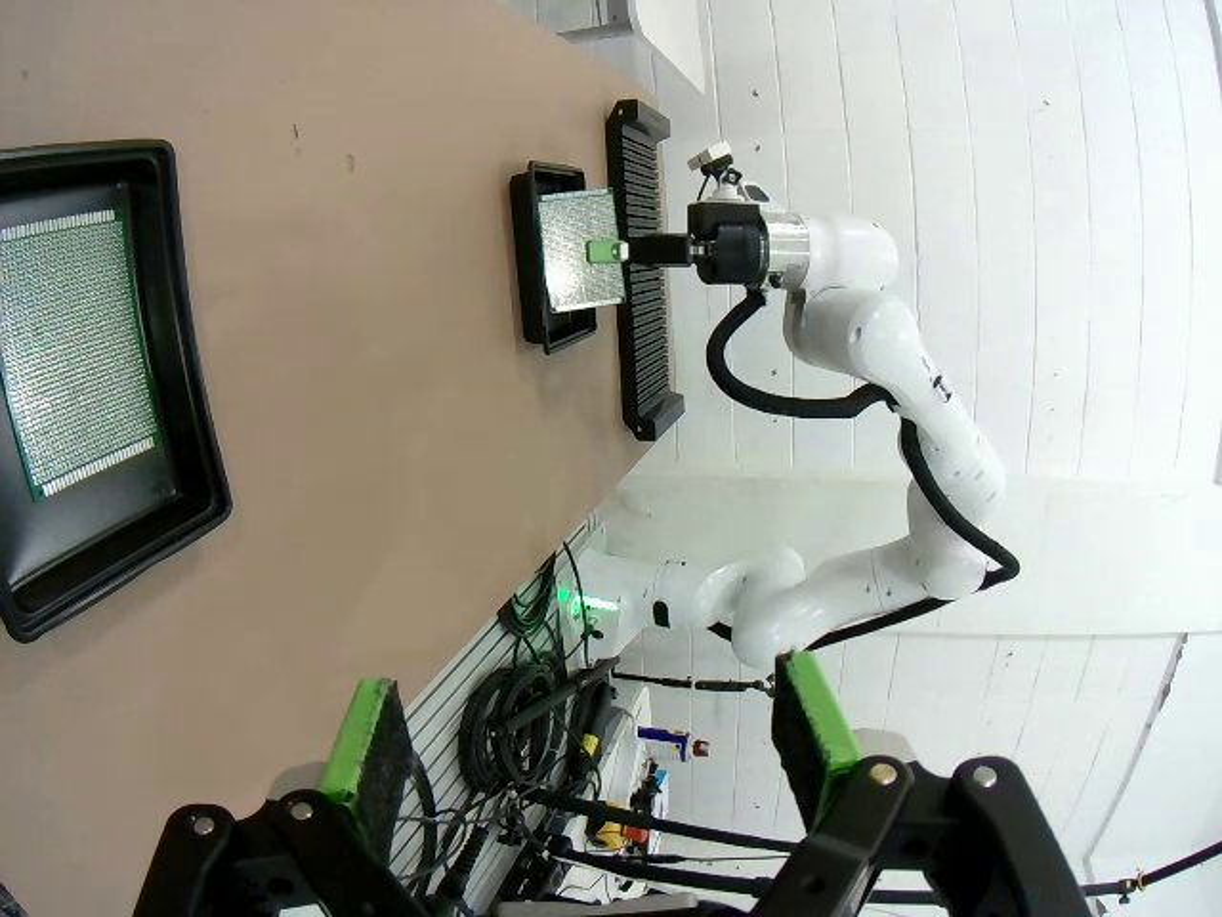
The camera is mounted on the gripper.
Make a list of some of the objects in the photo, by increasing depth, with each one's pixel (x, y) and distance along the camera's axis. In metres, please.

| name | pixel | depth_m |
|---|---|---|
| black plastic tray | [62, 553] | 0.238 |
| small black box | [111, 467] | 0.265 |
| black plastic tray | [545, 327] | 0.652 |
| black slotted rack | [634, 130] | 0.900 |

